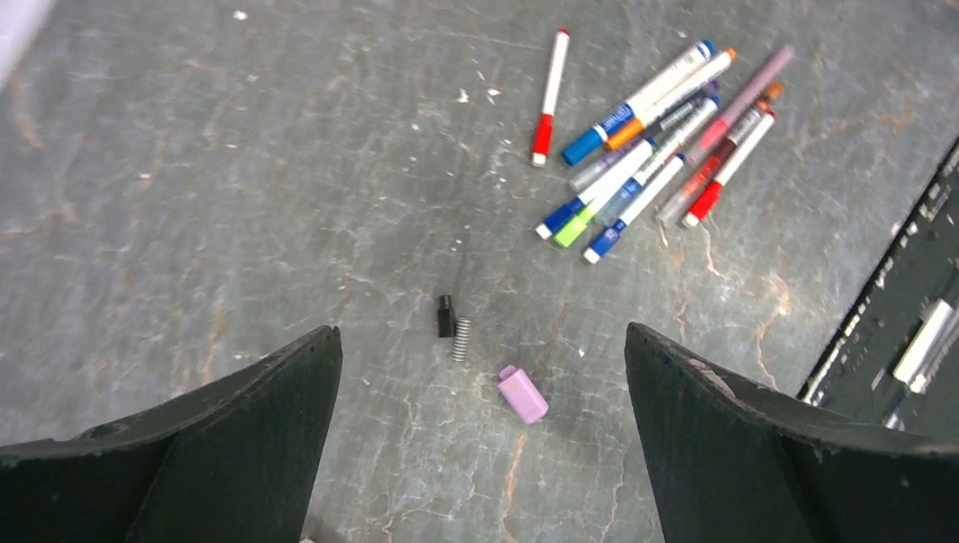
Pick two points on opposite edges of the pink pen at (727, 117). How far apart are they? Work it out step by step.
Real size ≈ 12.4 cm
Endpoints: (688, 163), (790, 47)
Size in pixels = √((790 - 688)² + (163 - 47)²) = 154 px
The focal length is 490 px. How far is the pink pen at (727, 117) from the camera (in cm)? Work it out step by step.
Depth = focal length × real size / size in pixels = 490 × 12.4 / 154 = 39.5 cm
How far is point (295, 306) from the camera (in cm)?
40.0
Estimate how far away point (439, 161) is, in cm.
39.7
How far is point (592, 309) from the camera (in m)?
0.389
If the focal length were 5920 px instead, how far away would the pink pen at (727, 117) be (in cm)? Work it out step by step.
Depth = focal length × real size / size in pixels = 5920 × 12.4 / 154 = 476.7 cm
